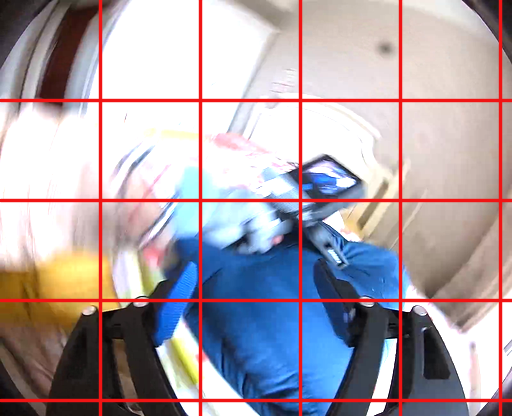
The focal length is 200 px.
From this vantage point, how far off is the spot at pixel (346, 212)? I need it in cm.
116.3cm

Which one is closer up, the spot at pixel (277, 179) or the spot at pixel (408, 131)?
The spot at pixel (277, 179)

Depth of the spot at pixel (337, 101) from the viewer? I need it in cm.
118.5cm

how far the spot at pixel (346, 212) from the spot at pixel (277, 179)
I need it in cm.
107.9cm

